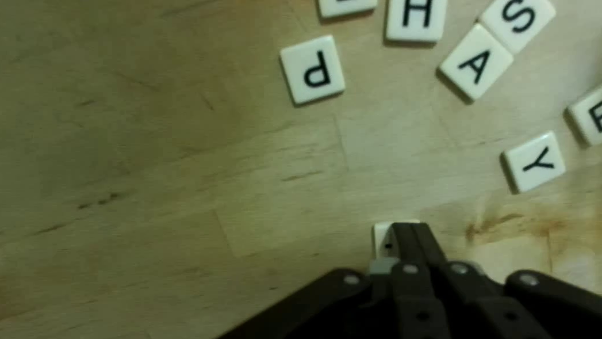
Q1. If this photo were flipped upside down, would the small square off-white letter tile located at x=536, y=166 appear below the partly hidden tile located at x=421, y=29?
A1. no

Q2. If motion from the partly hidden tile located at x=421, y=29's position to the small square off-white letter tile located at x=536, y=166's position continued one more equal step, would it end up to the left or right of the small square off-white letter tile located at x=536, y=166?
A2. right

